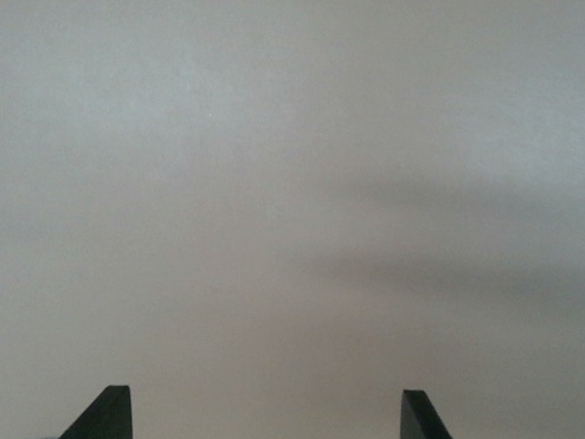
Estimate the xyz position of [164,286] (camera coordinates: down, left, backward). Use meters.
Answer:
(0.090, 0.170, -0.606)

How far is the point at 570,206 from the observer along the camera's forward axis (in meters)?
0.584

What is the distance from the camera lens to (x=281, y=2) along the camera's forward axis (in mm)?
552

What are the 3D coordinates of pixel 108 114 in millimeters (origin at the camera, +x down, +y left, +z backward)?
(-130, 227, -573)

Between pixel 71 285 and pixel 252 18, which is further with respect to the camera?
pixel 71 285

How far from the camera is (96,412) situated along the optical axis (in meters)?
0.128

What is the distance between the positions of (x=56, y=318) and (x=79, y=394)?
0.114 m

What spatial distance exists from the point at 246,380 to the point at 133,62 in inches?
17.21

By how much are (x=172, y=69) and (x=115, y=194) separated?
17.2 cm

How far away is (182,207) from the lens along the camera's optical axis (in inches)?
23.22

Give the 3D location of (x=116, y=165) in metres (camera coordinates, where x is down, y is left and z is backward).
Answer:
(-0.068, 0.222, -0.583)

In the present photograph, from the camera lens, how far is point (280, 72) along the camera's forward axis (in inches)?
22.18

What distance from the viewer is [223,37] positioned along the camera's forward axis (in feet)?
1.831

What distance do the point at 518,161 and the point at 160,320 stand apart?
1.665ft

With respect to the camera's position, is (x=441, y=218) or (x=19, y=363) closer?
(x=441, y=218)

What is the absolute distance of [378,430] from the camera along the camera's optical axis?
24.96 inches

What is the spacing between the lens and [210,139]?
57.6 centimetres

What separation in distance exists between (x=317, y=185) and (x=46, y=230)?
0.357 metres

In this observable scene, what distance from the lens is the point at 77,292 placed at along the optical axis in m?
0.609

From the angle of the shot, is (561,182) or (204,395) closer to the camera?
(561,182)

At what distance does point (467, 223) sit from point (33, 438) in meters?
0.675
